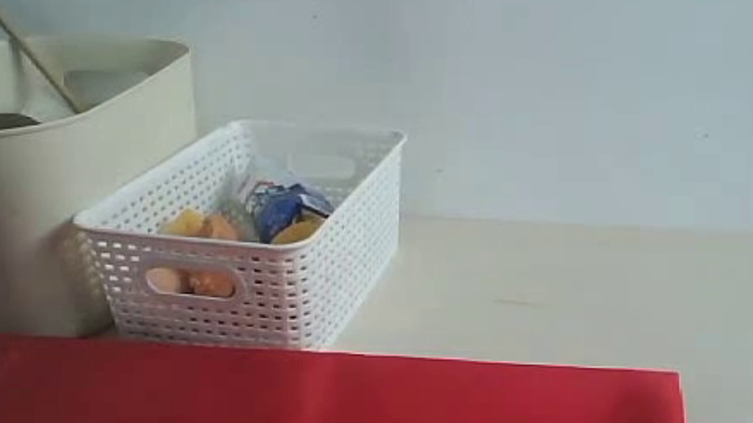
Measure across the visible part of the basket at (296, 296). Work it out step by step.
Real span ≈ 22.3 cm
Edges: (76, 222), (397, 243)
Apparent span = √((397 − 76)² + (243 − 222)²) = 322 px
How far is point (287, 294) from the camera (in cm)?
47.9
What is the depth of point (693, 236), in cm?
68.4
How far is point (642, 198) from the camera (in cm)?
68.8
